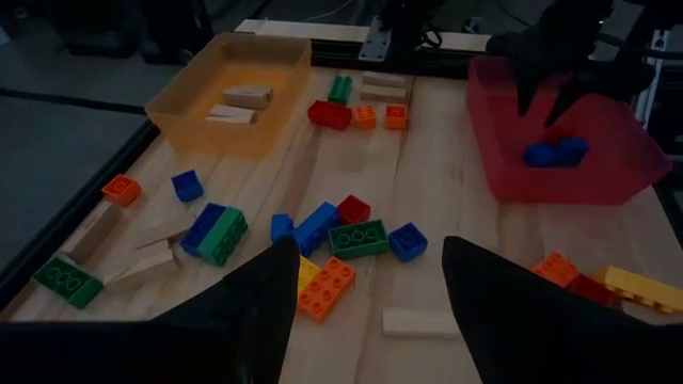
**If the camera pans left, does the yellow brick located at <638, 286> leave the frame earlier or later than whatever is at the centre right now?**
earlier

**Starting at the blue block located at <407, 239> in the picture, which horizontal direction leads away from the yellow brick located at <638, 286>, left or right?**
left

